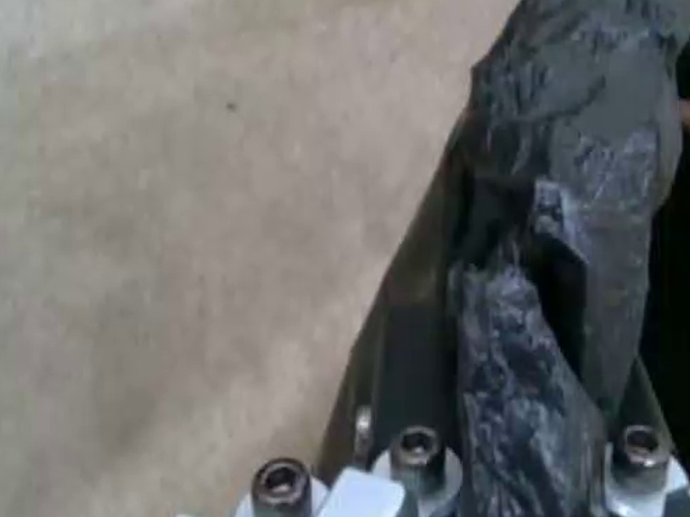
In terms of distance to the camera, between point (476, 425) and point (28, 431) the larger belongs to point (28, 431).
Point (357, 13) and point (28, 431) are 35.0 centimetres apart.
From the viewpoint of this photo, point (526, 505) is 8.3 centimetres away.
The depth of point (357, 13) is 58.1 centimetres.
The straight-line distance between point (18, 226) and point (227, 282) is 11.7 centimetres.
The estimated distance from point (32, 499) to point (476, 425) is 33.0 centimetres.
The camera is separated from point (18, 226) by 40.7 centimetres.
